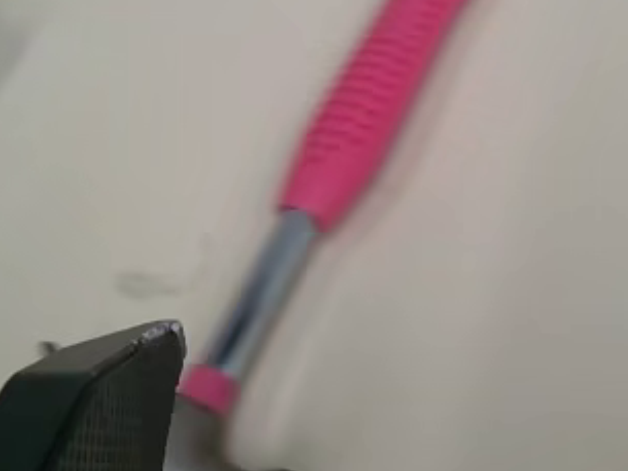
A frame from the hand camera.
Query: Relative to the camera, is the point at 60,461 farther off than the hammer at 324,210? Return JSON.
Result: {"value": false}
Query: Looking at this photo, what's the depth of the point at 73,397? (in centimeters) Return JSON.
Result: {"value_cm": 7.2}
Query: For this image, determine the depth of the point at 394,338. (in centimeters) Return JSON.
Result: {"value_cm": 18.1}
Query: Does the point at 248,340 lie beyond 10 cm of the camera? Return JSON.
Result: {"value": true}
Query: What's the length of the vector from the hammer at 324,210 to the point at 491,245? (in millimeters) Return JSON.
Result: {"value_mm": 41}
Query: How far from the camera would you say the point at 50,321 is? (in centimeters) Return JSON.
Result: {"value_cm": 20.3}
